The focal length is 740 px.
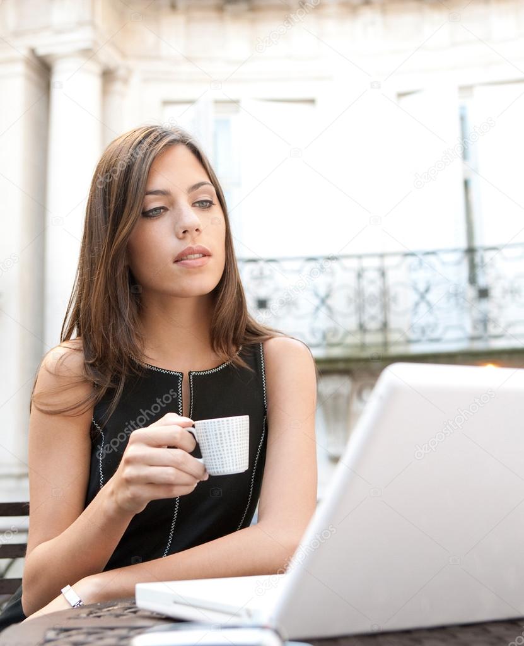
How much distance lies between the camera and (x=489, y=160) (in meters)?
7.46

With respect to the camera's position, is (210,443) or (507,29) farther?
(507,29)

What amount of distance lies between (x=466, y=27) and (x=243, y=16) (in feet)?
7.29

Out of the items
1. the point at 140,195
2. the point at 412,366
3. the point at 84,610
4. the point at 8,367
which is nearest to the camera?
the point at 412,366

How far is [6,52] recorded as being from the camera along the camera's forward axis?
6.68 metres

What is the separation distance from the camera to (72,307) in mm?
2014

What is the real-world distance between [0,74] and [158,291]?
587 centimetres

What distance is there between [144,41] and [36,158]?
5.45 feet

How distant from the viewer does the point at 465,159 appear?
24.9 feet

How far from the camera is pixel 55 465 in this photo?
1.45 m

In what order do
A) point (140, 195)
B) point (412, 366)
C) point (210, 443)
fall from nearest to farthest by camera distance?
1. point (412, 366)
2. point (210, 443)
3. point (140, 195)

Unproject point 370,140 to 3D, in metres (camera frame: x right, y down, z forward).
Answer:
(1.09, -1.82, 7.46)

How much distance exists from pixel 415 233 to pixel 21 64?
4026 millimetres

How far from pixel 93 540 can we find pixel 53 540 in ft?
0.39

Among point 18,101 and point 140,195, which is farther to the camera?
point 18,101

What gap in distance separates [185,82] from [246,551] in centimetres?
690

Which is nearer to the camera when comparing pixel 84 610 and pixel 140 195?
pixel 84 610

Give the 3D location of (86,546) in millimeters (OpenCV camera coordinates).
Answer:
(-277, 353, 1179)

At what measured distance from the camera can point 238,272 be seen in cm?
180

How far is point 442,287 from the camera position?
24.1 ft

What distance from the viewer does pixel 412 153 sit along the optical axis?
24.5ft

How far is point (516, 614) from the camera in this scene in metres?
0.75

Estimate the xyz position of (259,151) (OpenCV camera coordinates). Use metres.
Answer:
(-0.03, -1.75, 7.61)
